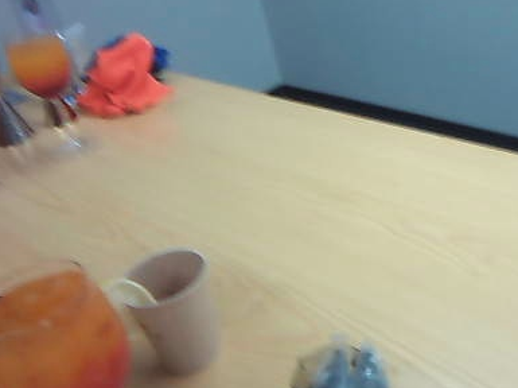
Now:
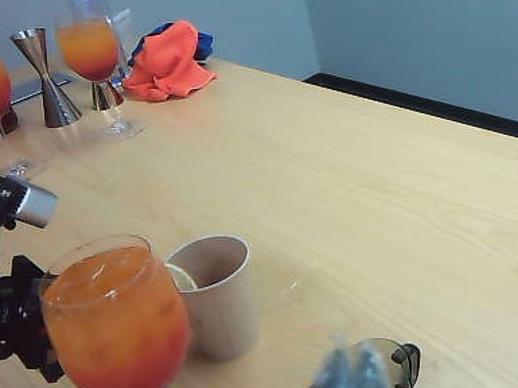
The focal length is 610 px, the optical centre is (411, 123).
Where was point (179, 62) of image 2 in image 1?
[134, 77]
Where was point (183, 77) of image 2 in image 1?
[139, 92]
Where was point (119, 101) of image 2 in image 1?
[73, 118]
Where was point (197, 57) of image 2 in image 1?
[153, 71]
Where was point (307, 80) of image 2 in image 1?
[268, 91]
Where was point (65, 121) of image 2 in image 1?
[18, 140]
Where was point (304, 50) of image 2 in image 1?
[264, 61]
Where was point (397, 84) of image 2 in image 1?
[359, 93]
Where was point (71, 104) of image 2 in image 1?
[24, 122]
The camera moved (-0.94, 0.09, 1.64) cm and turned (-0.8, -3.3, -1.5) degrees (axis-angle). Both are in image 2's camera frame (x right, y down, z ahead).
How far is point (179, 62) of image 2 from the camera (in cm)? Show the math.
Match in image 1: (134, 77)
Lens distortion: small
With the camera's turn undone = (134, 77) rotated by (0.8, 3.3, 1.5) degrees = (176, 63)
Shift in x = 176 − 179 = -3 px, too small to triangulate
Depth by eye ≈ 113.4 cm
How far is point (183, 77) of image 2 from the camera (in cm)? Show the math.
Match in image 1: (139, 92)
Lens distortion: small
With the camera's turn undone = (139, 92) rotated by (0.8, 3.3, 1.5) degrees = (181, 78)
Shift in x = 181 − 183 = -2 px, too small to triangulate
Depth by eye ≈ 113.9 cm
